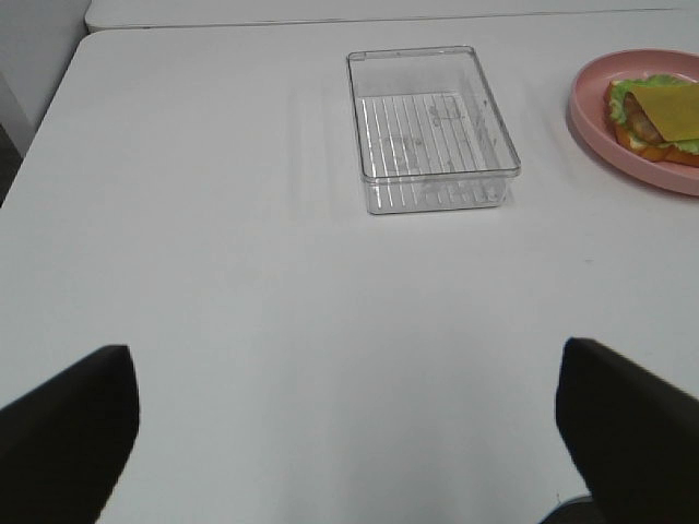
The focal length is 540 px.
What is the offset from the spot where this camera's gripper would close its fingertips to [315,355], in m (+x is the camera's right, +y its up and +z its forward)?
(-0.023, -0.054, 0.270)

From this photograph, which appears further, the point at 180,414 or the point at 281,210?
the point at 281,210

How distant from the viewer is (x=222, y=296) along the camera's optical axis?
0.424 meters

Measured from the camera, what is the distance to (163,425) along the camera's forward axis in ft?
1.178

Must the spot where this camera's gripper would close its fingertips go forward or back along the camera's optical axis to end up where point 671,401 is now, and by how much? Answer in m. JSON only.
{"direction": "back", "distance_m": 0.031}

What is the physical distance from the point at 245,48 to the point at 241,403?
448 mm

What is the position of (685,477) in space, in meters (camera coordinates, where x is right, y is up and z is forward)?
(0.050, -0.036, 0.081)

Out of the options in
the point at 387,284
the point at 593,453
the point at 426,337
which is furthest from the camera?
the point at 387,284

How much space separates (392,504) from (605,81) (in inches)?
19.26

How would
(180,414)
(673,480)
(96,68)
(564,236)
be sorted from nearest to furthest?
(673,480) → (180,414) → (564,236) → (96,68)

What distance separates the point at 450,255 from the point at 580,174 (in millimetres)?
166

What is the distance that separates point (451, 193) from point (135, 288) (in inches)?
10.65

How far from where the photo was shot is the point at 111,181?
50.8cm

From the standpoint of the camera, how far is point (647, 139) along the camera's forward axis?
496mm

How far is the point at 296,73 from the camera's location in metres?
0.621

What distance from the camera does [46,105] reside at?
0.596 m

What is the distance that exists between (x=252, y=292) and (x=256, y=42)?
371 mm

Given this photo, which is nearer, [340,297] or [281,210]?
[340,297]

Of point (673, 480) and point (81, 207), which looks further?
point (81, 207)

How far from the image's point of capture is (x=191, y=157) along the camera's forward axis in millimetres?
530

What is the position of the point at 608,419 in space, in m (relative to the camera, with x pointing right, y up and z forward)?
(0.049, -0.034, 0.102)

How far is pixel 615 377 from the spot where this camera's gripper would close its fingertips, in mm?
54

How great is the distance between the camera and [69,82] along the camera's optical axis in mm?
612

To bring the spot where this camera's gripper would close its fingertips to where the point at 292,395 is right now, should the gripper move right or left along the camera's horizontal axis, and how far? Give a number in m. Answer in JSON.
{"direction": "left", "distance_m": 0.038}

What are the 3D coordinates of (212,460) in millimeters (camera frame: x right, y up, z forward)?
(-86, -141, 344)

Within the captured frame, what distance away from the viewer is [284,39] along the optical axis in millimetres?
666

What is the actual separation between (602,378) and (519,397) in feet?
0.939
